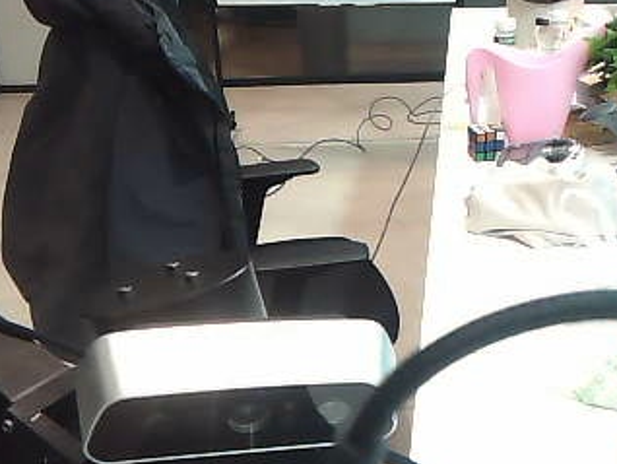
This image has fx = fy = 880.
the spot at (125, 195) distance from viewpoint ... 1.59m
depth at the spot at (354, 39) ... 4.80m
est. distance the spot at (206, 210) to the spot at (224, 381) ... 1.42m
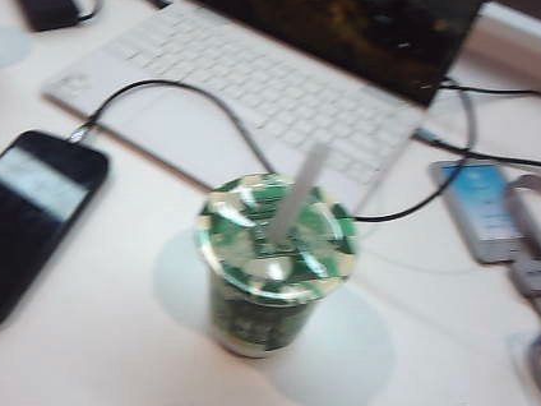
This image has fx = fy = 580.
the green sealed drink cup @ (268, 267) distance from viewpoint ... 0.30m
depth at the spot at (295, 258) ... 0.31m
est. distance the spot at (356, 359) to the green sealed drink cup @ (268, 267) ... 0.12m
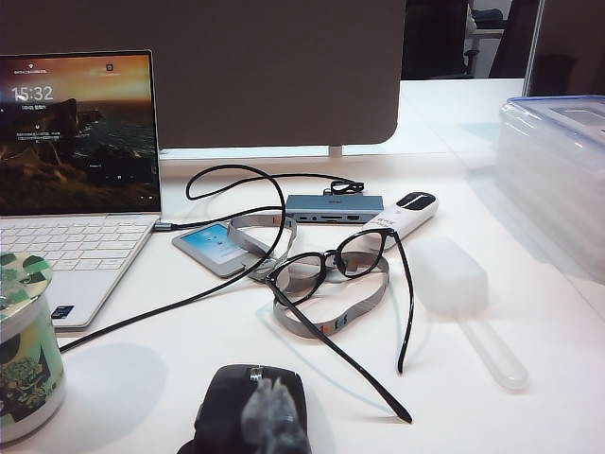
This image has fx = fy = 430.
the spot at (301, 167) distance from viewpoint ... 0.69m
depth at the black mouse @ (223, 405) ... 0.23m
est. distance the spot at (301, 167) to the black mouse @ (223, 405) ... 0.50m
